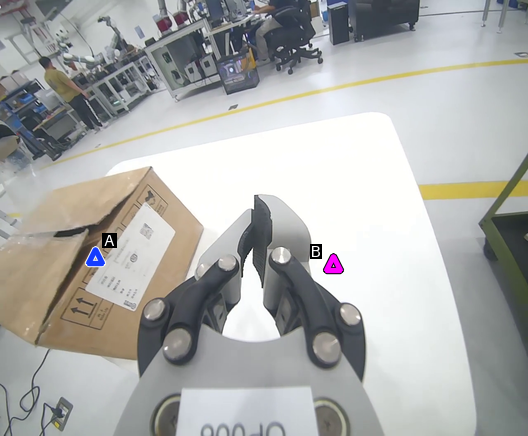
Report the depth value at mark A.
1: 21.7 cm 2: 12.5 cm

1: 21.7 cm

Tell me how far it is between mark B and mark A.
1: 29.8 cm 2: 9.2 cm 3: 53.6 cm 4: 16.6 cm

1: 29.8 cm

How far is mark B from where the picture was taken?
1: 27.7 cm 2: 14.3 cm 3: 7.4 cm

1: 27.7 cm

